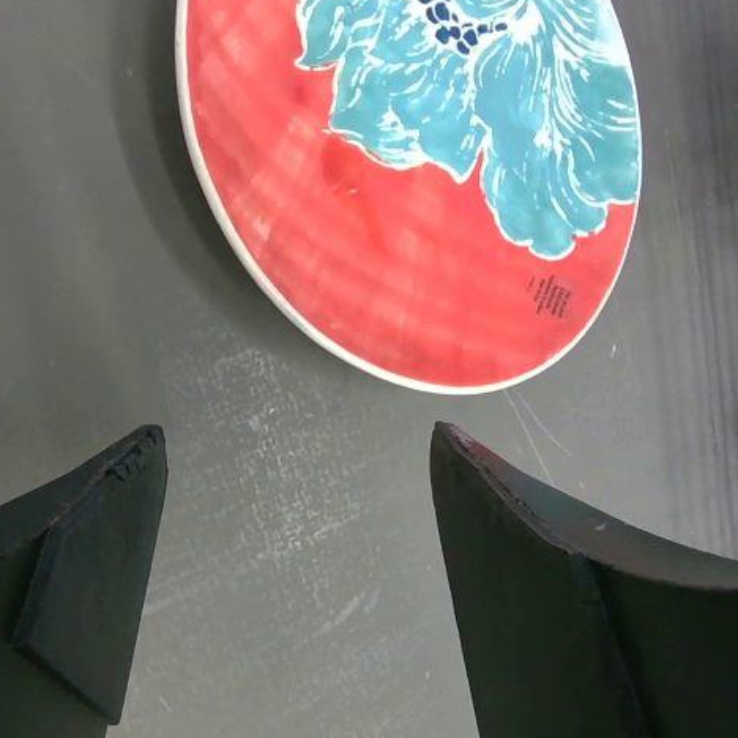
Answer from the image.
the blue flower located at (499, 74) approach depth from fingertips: 18.2cm.
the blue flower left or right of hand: Right.
